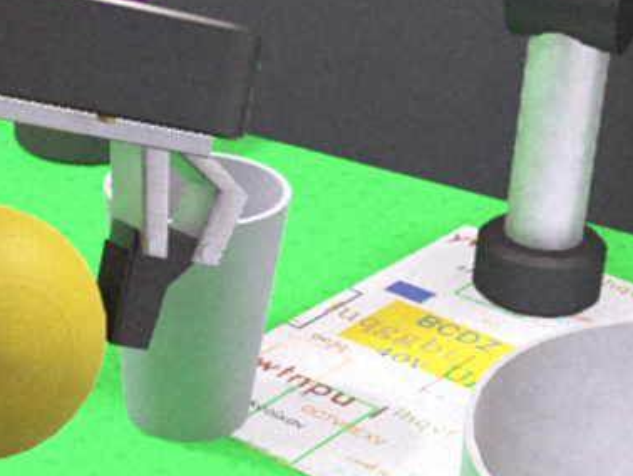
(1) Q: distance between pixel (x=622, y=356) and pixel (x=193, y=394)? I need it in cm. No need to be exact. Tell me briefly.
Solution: Going straight from pixel (x=622, y=356) to pixel (x=193, y=394) covers 20 cm.
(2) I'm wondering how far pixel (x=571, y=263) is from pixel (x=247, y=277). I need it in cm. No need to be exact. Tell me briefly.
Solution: The vector from pixel (x=247, y=277) to pixel (x=571, y=263) has a length of 23 cm.
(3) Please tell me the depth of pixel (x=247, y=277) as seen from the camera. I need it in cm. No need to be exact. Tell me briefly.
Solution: Relative to the camera, pixel (x=247, y=277) sits at a depth of 75 cm.
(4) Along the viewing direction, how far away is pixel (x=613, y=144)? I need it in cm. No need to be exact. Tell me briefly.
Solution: Relative to the camera, pixel (x=613, y=144) sits at a depth of 135 cm.
